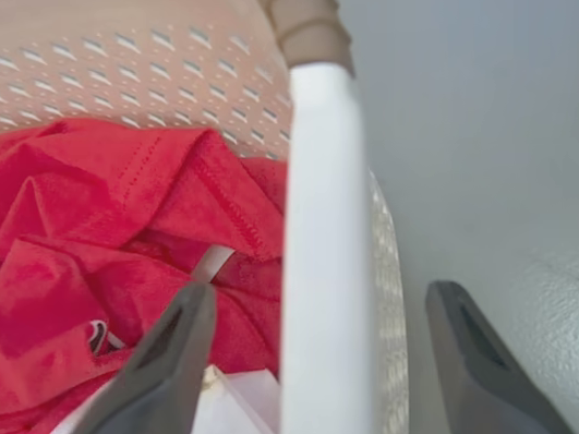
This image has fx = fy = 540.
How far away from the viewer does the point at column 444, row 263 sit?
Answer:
20.9 cm from the camera.
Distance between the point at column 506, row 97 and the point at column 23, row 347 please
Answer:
They're about 19.7 cm apart.
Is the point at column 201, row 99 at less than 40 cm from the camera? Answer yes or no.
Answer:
Yes.
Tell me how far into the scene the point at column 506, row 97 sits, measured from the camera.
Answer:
It's about 21.5 cm away.
